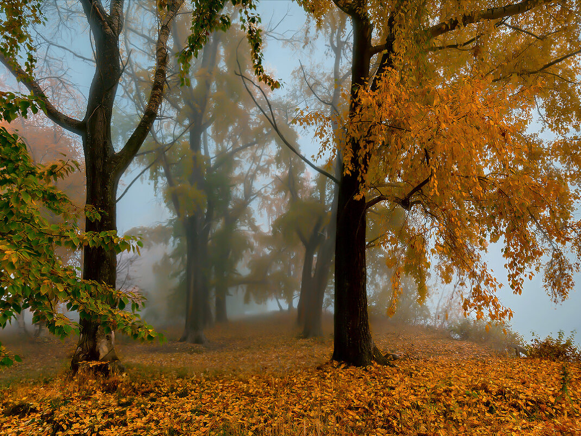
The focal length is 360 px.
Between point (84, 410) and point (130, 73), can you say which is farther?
point (130, 73)

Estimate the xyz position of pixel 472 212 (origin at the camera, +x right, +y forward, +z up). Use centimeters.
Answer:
(291, 566, 9)

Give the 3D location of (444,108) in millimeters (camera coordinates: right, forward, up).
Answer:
(1607, 3697, 1143)

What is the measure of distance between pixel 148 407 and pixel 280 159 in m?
8.68

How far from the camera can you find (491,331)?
451 inches

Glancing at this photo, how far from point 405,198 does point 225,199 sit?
7.26m

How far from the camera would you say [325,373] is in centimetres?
523

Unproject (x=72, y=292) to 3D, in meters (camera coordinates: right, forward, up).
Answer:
(-1.55, 2.55, -0.53)

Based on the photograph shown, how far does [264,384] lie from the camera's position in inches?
193

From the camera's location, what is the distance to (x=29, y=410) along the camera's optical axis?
3928 mm

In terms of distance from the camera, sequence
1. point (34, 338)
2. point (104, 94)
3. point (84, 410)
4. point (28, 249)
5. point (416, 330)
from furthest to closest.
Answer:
point (416, 330), point (34, 338), point (104, 94), point (84, 410), point (28, 249)

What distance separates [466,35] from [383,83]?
14.4ft

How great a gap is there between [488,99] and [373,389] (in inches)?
146

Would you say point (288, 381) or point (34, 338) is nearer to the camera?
point (288, 381)

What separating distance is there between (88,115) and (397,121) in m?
4.92

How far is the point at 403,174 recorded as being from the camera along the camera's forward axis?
4.68 meters

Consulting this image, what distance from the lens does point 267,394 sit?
4.51 meters

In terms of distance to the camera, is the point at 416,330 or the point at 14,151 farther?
the point at 416,330

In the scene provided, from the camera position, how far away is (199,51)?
1218cm

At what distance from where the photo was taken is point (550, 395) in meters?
4.14

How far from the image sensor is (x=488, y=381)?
14.6 feet

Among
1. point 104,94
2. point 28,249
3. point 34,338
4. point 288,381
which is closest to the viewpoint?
point 28,249

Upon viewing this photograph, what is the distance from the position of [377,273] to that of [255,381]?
8.09m
